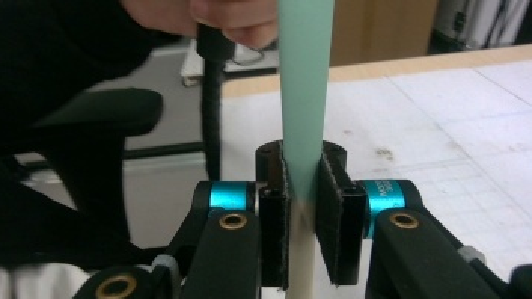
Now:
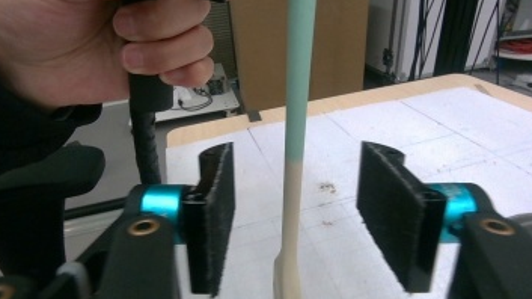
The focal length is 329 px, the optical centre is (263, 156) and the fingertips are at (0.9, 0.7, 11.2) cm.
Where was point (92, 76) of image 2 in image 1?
[169, 9]
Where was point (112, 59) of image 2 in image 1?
out of view
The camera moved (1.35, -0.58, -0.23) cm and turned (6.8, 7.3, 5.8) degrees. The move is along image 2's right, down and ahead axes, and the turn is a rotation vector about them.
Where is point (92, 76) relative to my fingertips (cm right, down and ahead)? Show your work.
In image 1: (169, 9)
Lens distortion: small
Corrected for the turn = (169, 9) rotated by (-6.8, -7.3, -5.8) degrees = (114, 60)
Shift in x = 114 - 92 = 22 px
Pixels from centre = 114 - 263 = -149 px
Depth = (focal length * move right - pixels from centre * move ahead) / shift = (329 * 1.35 - (-149) * (-0.23)) / 22 = (444.15 - 34.27) / 22 = 409.88 / 22 = 18.6 cm
Right of the camera: about -9.8 cm
Down from the camera: about -4.6 cm
From the fingertips = (right, down, depth) - fingertips = (-9.8, -4.6, 18.6) - (0.9, 0.7, 11.2) = (-10.7, -5.3, 7.4) cm
Would closing now pinch that exact spot? no
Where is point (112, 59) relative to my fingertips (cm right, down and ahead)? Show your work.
In image 1: out of view, so can't triangulate
Depth by eye: about 18.0 cm
Right of the camera = (x - centre x) * depth / focal length = (112 - 263) * 18.0 / 329 = -8.3 cm
Down from the camera = (y - centre y) * depth / focal length = (59 - 156) * 18.0 / 329 = -5.3 cm
From the fingertips = (right, down, depth) - fingertips = (-8.3, -5.3, 18.0) - (0.9, 0.7, 11.2) = (-9.2, -6.0, 6.8) cm
Would closing now pinch that exact spot? no
